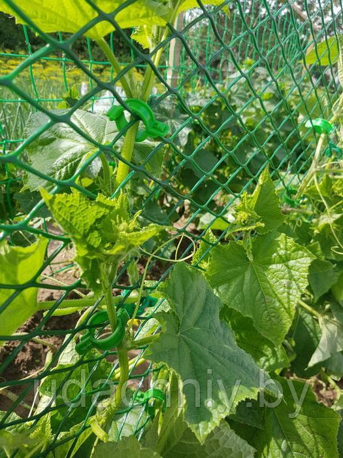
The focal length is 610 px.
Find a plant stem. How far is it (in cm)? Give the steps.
Location: (123, 374)
Endpoints: (114, 413), (124, 340)
Apparent size = √((124 - 114)² + (413 - 340)²) = 74 px
Actual size ≈ 4.1 cm
Depth = focal length × actual size / apparent size = 610 × 4.1 / 74 = 33.8 cm
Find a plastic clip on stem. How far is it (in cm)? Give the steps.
Location: (116, 333)
Endpoints: (76, 351), (153, 297)
Apparent size = √((153 - 76)² + (351 - 297)²) = 94 px
Actual size ≈ 5.0 cm
Depth = focal length × actual size / apparent size = 610 × 5.0 / 94 = 32.4 cm
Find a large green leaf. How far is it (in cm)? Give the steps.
Location: (202, 352)
Endpoints: (176, 265), (222, 417)
Apparent size = √((222 - 176)² + (417 - 265)²) = 159 px
Actual size ≈ 8.7 cm
Depth = focal length × actual size / apparent size = 610 × 8.7 / 159 = 33.4 cm
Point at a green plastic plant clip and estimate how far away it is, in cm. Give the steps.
Location: (143, 115)
Endpoints: (112, 106), (167, 132)
Apparent size = √((167 - 112)² + (132 - 106)²) = 61 px
Actual size ≈ 3.1 cm
Depth = focal length × actual size / apparent size = 610 × 3.1 / 61 = 31.0 cm
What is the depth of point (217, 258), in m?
0.417
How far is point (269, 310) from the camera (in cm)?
40.3
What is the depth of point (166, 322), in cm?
32.9
